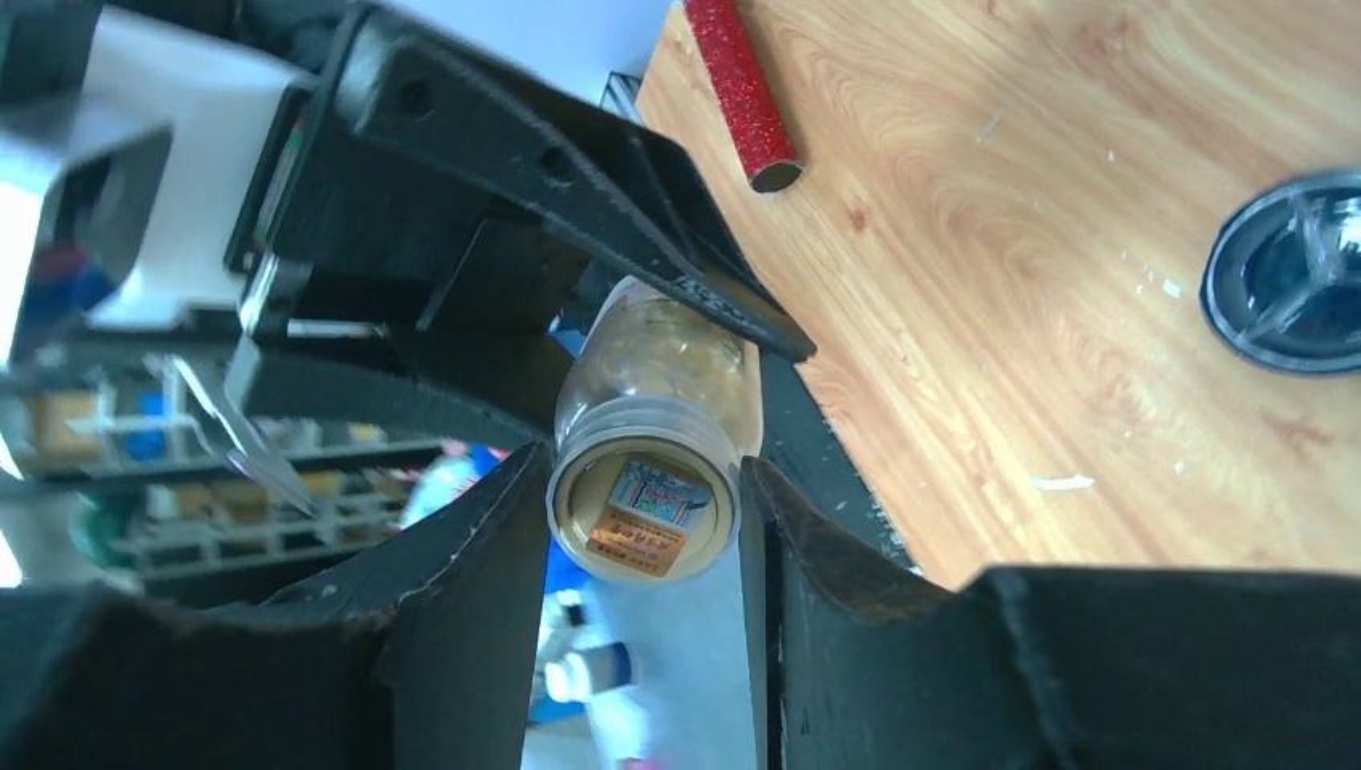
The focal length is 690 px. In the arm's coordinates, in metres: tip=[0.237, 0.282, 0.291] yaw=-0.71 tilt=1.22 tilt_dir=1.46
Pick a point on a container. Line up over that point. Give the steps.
Container: pixel (658, 425)
Where the gripper would land: (1199, 421)
Offset right in the image: about 0.015 m (measured parallel to the ground, though from here the point appears left of the landing spot)
Offset up in the image: about 0.009 m
Image right, in the arm's axes = (cos(yaw), sin(yaw)) = (cos(-0.71), sin(-0.71)) = (0.758, -0.652)
Image up, in the arm's axes = (-sin(yaw), cos(yaw)) = (0.652, 0.758)
Move = offset right * image right + offset up * image up = 0.015 * (0.758, -0.652) + 0.009 * (0.652, 0.758) = (0.017, -0.003) m
Goal = tip + move = (0.237, 0.282) + (0.017, -0.003) = (0.254, 0.279) m
Distance to move = sqrt(0.017^2 + (-0.003)^2) = 0.017 m
Already lined up (within 0.02 m)? 0.017 < 0.02, so yes
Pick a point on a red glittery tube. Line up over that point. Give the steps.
Red glittery tube: pixel (772, 167)
Where the gripper would land: (1199, 421)
Offset right in the image: about -0.251 m
Offset up in the image: about 0.176 m
Image right, in the arm's axes = (cos(yaw), sin(yaw)) = (cos(-0.71), sin(-0.71)) = (0.758, -0.652)
Image up, in the arm's axes = (-sin(yaw), cos(yaw)) = (0.652, 0.758)
Move = offset right * image right + offset up * image up = -0.251 * (0.758, -0.652) + 0.176 * (0.652, 0.758) = (-0.076, 0.297) m
Goal = tip + move = (0.237, 0.282) + (-0.076, 0.297) = (0.161, 0.579) m
Distance to move = sqrt((-0.076)^2 + 0.297^2) = 0.307 m
Already lined up (within 0.02 m)? 0.307 >= 0.02, so no
